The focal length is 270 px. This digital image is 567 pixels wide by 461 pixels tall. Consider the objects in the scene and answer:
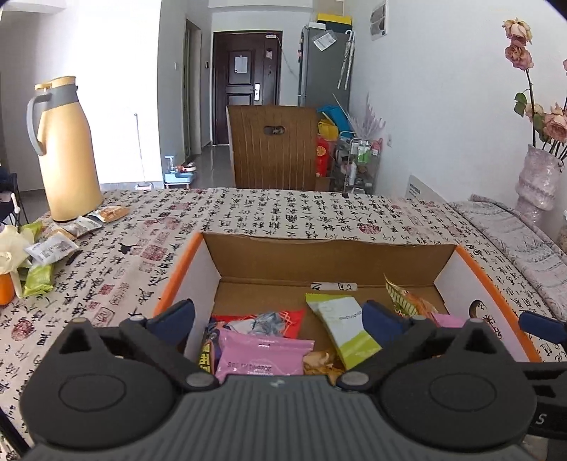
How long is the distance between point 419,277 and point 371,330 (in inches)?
9.34

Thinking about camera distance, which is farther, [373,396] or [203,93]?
[203,93]

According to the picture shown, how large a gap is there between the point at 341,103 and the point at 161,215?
273.3 centimetres

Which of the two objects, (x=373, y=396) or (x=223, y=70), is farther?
(x=223, y=70)

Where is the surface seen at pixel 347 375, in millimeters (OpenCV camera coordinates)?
(18, 36, 61)

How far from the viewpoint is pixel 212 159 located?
348.3cm

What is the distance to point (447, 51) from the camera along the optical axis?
2.811 feet

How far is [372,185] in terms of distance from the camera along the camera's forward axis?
1985 mm

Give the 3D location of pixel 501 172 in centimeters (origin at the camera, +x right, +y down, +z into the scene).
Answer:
(81.2, -23.6, 69.1)

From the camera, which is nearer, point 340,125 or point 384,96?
point 384,96

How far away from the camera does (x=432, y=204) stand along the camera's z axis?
59.1 centimetres

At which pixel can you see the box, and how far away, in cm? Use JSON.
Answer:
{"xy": [330, 252], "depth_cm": 29.4}

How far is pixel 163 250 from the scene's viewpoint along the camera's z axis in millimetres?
370

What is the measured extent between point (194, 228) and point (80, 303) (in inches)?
8.96

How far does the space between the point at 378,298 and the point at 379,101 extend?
1993 millimetres

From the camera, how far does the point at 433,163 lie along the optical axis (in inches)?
45.79

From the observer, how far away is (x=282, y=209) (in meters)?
0.514

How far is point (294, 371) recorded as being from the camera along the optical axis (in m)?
0.168
